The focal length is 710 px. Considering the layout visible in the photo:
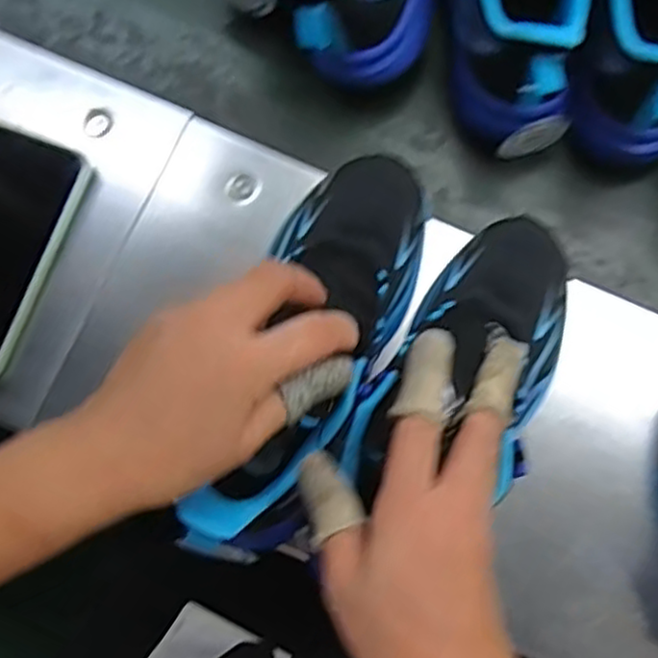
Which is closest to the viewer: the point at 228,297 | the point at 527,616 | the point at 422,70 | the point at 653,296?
the point at 228,297

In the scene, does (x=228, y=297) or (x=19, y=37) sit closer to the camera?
(x=228, y=297)

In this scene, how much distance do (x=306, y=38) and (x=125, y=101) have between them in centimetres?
14.9

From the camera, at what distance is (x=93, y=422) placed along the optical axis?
29.4 cm

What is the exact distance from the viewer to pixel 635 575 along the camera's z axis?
0.424m

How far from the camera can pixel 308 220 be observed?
1.434ft

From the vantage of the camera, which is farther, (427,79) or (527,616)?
(427,79)

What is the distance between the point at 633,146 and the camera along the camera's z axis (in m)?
0.485

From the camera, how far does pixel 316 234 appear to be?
1.397 feet

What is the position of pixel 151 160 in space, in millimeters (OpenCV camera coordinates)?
(-119, -113, 505)

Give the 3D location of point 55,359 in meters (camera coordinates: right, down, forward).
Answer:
(-0.180, 0.021, 0.487)

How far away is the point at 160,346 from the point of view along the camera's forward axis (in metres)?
0.299

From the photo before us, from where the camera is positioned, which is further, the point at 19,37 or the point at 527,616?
the point at 19,37

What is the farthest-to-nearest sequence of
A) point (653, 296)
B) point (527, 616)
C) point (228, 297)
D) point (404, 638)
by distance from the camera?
point (653, 296) > point (527, 616) > point (228, 297) > point (404, 638)

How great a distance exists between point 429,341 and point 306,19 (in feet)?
0.713

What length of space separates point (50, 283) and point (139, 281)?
0.186ft

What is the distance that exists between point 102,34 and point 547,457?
439mm

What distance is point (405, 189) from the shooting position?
0.436 meters

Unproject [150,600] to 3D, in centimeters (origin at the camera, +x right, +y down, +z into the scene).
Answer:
(-11.6, 17.8, 46.3)

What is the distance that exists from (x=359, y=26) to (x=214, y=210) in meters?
0.151

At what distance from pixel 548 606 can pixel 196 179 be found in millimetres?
361

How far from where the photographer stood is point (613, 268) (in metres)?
0.488

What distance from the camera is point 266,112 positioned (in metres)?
0.530
